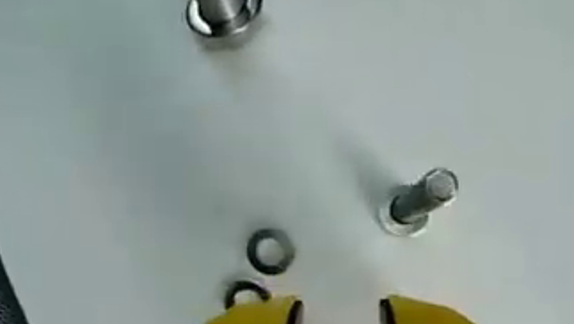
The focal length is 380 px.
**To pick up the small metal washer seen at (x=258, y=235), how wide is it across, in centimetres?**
about 1.9 cm

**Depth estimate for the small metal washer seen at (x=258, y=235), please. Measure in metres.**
about 0.145 m

